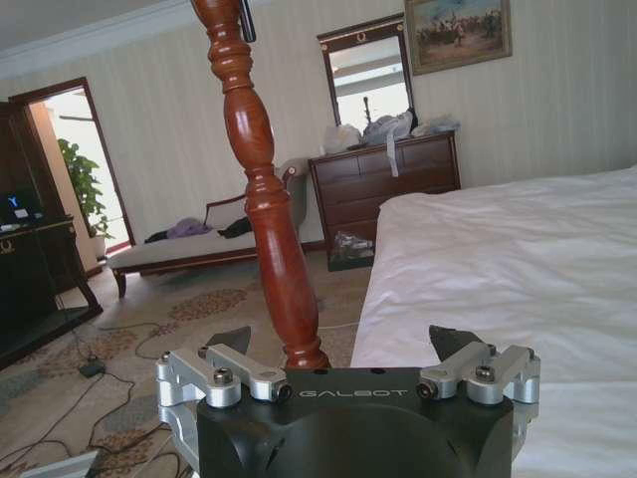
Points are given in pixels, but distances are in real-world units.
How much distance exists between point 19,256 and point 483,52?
386.6 cm

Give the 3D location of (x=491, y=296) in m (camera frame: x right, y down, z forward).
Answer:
(0.268, 0.082, 0.615)

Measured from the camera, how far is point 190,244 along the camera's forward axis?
3304mm

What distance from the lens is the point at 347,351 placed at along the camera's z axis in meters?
1.822

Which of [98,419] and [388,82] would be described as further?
[388,82]

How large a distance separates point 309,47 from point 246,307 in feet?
7.725

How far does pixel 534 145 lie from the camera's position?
3375mm

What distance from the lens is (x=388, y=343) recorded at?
0.540 metres

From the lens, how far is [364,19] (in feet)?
10.979

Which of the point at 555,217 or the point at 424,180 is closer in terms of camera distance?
the point at 555,217

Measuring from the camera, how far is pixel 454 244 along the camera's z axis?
899 mm

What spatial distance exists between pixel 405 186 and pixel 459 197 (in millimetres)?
1636

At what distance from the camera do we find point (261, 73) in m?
3.586

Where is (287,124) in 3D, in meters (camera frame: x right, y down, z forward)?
(-0.313, -1.112, 3.659)

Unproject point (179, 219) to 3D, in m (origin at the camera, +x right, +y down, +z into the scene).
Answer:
(-1.460, -0.255, 4.055)

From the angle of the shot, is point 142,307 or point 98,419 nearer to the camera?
point 98,419

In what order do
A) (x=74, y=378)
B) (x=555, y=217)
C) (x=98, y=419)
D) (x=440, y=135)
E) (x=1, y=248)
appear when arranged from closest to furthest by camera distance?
(x=555, y=217)
(x=98, y=419)
(x=74, y=378)
(x=1, y=248)
(x=440, y=135)

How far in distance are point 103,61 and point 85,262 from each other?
2384mm

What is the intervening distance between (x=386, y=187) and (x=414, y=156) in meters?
0.322

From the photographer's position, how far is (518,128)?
132.40 inches

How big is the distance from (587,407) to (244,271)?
11.001ft

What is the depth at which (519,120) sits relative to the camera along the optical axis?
131.77 inches

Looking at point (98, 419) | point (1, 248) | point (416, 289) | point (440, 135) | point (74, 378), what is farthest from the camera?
point (440, 135)
